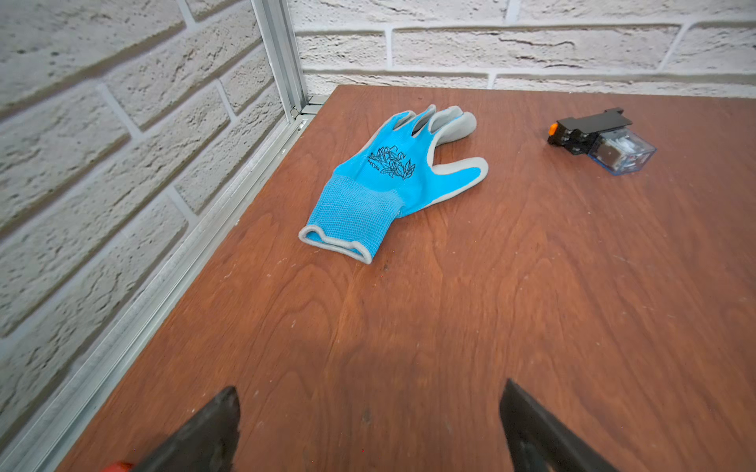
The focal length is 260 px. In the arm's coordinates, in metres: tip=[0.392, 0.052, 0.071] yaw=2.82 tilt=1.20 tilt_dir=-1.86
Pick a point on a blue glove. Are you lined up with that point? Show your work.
Blue glove: pixel (390, 181)
Where the gripper would land, going straight down: (383, 425)
Gap right in the image ≈ 0.012 m
Gap up in the image ≈ 0.176 m
Image right, in the arm's axes = (cos(yaw), sin(yaw)) = (cos(2.82), sin(2.82)) = (-0.949, 0.316)
Image up, in the arm's axes = (-sin(yaw), cos(yaw)) = (-0.316, -0.949)
Move = gap right × image right + gap up × image up = 0.012 × (-0.949, 0.316) + 0.176 × (-0.316, -0.949) = (-0.067, -0.163) m
Target = tip + move = (0.392, 0.052) + (-0.067, -0.163) = (0.325, -0.111) m
Length of the move = √((-0.067)² + (-0.163)²) = 0.176 m
Lined up (within 0.02 m)? 0.176 ≥ 0.02, so no
